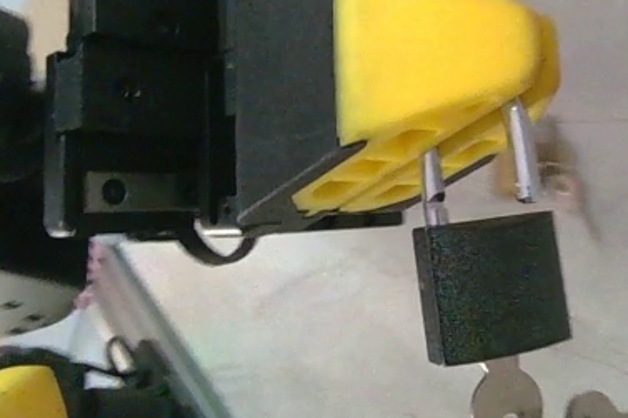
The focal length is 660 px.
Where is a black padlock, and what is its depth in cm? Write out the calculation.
Location: (492, 278)
Edges: (422, 298), (562, 280)
Span in pixels = sqrt((562 - 422)**2 + (298 - 280)**2) = 141 px
Real span ~ 2.9 cm
Depth = focal length * real span / span in pixels = 660 * 2.9 / 141 = 13.6 cm
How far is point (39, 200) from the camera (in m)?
0.236
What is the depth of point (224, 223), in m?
0.149
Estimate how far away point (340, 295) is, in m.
0.396
